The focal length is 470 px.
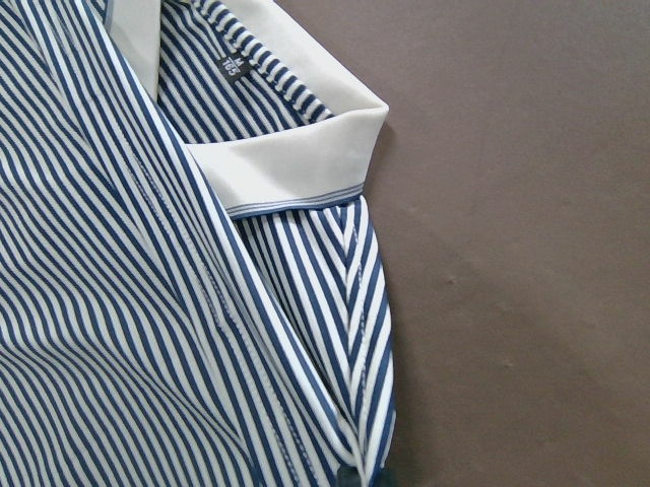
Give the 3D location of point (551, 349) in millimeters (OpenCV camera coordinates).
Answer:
(94, 45, 194)

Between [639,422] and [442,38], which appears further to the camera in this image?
[442,38]

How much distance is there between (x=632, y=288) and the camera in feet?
0.622

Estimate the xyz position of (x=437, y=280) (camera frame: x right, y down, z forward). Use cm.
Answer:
(5.0, 1.7, 20.9)

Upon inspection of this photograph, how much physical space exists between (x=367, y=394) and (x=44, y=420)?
7.09 inches

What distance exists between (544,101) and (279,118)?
12.1cm

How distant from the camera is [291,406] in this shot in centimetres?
18.8

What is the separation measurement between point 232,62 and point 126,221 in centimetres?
9.5

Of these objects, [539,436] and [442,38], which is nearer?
[539,436]

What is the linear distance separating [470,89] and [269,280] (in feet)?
0.417

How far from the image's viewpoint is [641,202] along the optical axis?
19.3 cm

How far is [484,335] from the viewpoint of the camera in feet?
0.660

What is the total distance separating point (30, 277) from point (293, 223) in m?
0.144

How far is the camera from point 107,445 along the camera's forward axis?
0.233m

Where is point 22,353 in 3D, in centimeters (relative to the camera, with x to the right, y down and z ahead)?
(-15.7, 5.8, 24.3)

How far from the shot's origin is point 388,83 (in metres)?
0.226

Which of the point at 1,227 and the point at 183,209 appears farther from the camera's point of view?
the point at 1,227

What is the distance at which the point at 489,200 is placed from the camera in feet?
0.682

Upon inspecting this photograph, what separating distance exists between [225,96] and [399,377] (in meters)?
0.160

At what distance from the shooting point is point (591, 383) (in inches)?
7.42

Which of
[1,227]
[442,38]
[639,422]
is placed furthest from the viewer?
[1,227]

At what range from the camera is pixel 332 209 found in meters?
0.215

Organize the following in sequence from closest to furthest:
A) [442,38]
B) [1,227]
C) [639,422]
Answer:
[639,422], [442,38], [1,227]
